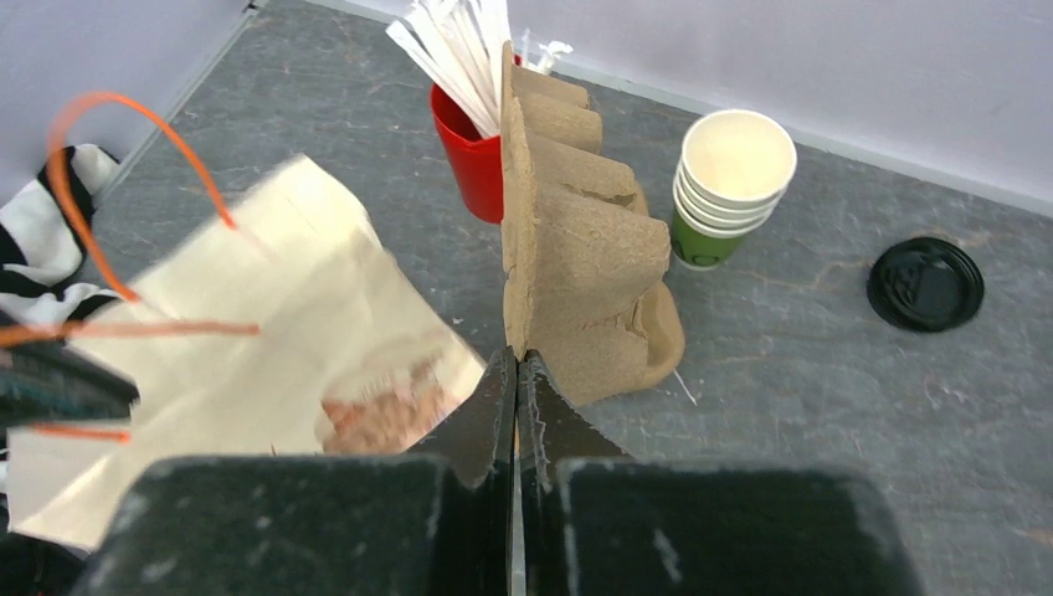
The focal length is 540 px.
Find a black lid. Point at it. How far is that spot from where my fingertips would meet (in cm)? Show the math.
Where the fingertips would meet: at (518, 360), depth ≈ 15.0 cm
Black lid: at (926, 279), depth ≈ 51.4 cm
Forward = object depth - fingertip depth = 51.4 - 15.0 = 36.4 cm
Right of the fingertips ≈ 39.1 cm
Down from the fingertips ≈ -3.6 cm
Distance = sqrt(forward^2 + right^2 + down^2) = sqrt(36.4^2 + 39.1^2 + (-3.6)^2) = 53.5 cm
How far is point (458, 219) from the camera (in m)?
0.618
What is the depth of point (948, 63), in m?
0.495
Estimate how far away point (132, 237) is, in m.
0.652
